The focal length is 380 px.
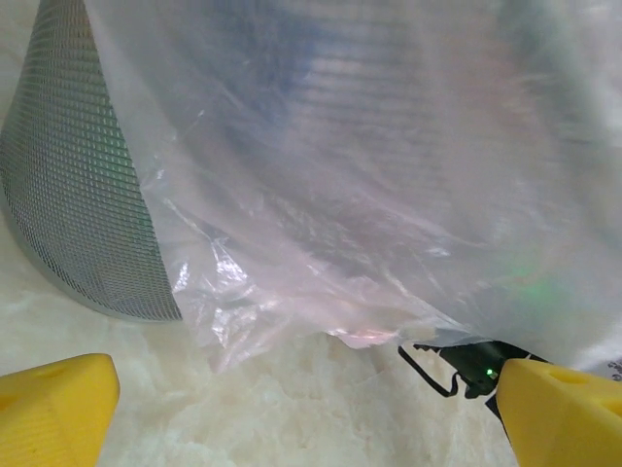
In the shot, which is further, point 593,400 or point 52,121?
point 52,121

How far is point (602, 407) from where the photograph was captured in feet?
0.223

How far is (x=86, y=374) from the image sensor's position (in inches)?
3.26

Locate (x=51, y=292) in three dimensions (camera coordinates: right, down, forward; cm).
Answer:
(-16.2, 3.6, 24.2)

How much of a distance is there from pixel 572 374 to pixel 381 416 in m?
0.408

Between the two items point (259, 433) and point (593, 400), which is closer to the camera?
point (593, 400)

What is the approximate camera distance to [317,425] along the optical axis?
0.370m

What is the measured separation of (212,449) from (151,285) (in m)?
0.160

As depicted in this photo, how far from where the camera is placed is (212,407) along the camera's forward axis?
0.976 feet

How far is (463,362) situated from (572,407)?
309 mm

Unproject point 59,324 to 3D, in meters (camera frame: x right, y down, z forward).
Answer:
(-0.155, 0.056, 0.240)

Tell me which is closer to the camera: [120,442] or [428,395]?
[120,442]

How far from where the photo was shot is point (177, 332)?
0.969ft

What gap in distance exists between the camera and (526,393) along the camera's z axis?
0.276 feet

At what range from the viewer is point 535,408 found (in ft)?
0.266

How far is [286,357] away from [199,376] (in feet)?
0.314

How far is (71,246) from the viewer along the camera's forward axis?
8.05 inches
